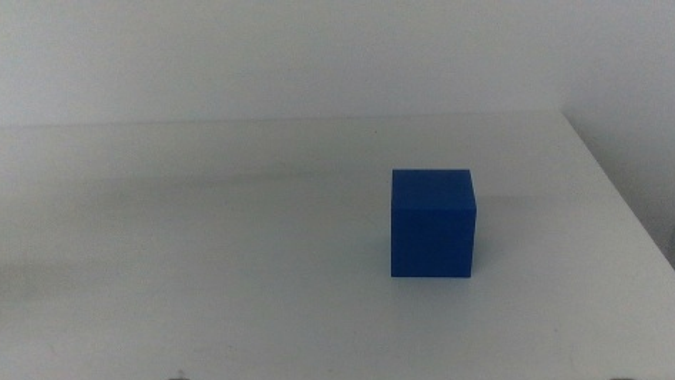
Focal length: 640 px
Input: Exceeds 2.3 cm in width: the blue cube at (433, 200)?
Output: yes
